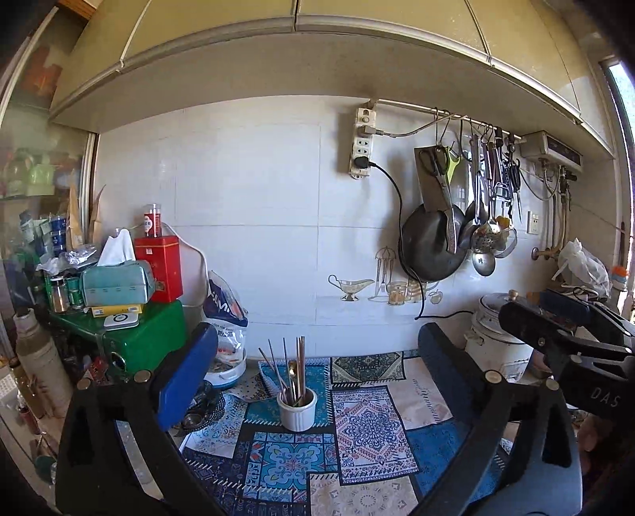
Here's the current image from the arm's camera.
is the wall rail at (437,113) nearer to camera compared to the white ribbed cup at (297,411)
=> no
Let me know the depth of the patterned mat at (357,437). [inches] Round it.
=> Looks like 18 inches.
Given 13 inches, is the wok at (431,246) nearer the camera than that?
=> no
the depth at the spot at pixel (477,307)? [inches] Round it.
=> Depth: 28 inches.
